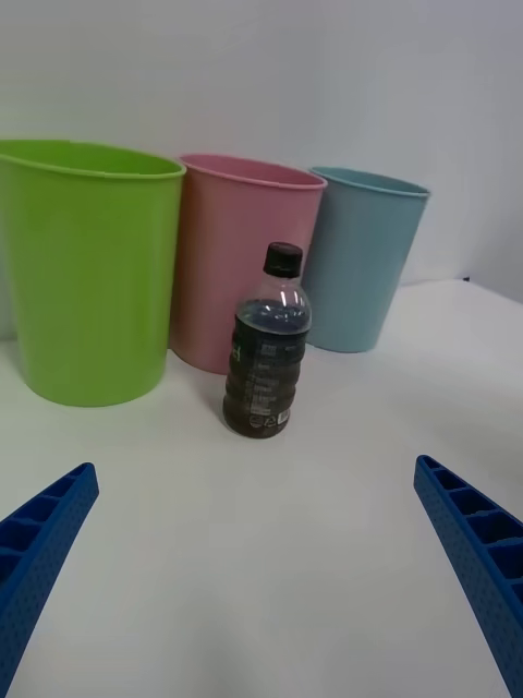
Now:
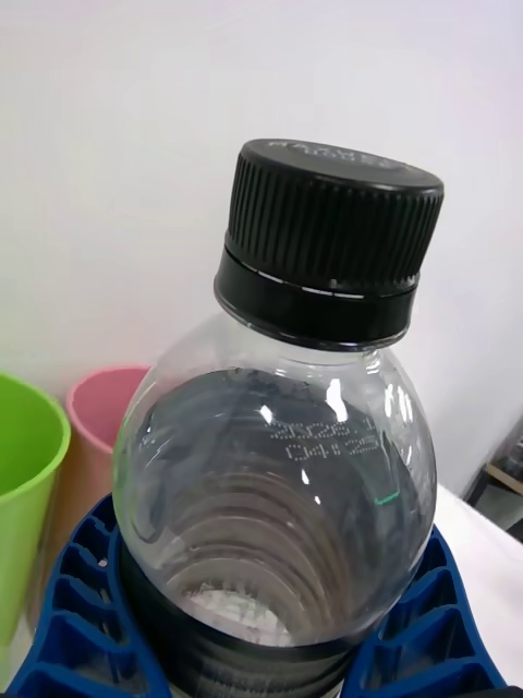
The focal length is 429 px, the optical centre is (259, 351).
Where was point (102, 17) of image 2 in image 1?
out of view
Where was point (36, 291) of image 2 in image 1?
[139, 88]
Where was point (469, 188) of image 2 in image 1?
out of view
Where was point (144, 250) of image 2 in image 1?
[211, 47]
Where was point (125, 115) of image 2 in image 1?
out of view
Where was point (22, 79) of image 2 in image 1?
out of view
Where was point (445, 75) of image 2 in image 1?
out of view
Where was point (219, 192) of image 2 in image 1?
out of view
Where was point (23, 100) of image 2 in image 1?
out of view
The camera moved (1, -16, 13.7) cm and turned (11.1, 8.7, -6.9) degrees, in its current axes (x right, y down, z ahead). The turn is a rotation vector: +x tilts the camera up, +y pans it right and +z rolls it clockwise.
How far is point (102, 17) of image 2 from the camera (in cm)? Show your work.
Same point in image 1: out of view, so can't triangulate
Depth by eye ~ 29.2 cm
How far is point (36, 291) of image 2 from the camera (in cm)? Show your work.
Same point in image 1: (139, 88)
Lens distortion: small
Corrected for the turn = (139, 88) rotated by (-11.1, -8.7, 6.9) degrees = (108, 167)
Shift in y = 167 - 291 = -124 px
Pixels from centre = 167 - 351 = -184 px
Depth = (focal length * move down - pixels from centre * move ahead) / shift = (429 * (-16) - (-184) * 13.7) / (-124) = (-6864 - (-2520.8)) / (-124) = -4343.2 / (-124) = 35.0 cm
